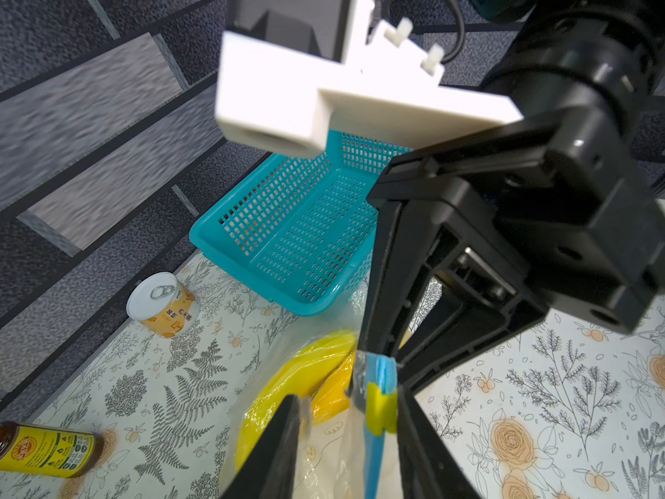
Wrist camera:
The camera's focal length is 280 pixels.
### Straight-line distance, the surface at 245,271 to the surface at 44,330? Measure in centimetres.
Estimated: 33.6 centimeters.

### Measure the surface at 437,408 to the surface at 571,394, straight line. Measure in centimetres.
Around 13.8 centimeters.

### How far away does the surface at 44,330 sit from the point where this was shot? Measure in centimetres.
Somewhere near 42.9 centimeters.

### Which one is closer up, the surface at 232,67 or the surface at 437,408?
The surface at 232,67 is in front.

